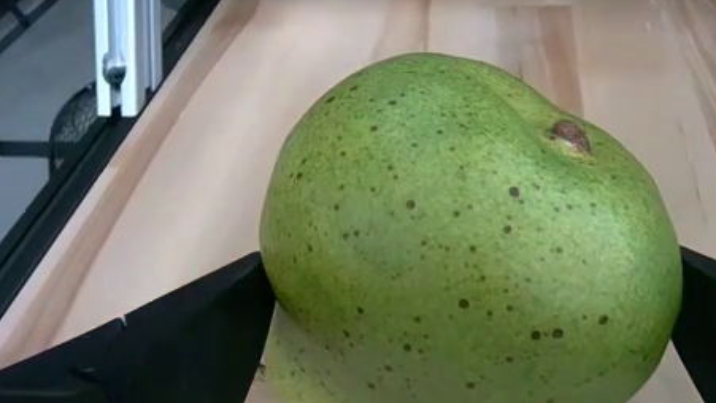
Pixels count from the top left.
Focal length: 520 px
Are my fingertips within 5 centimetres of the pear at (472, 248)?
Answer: Yes
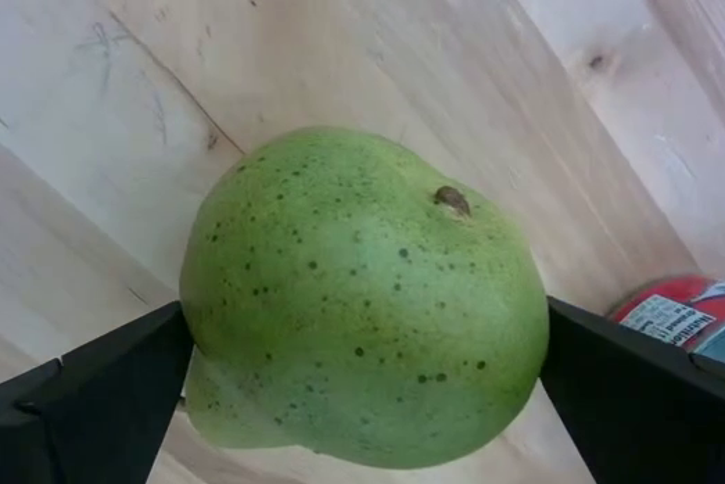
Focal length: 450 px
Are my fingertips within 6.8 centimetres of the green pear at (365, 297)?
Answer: Yes
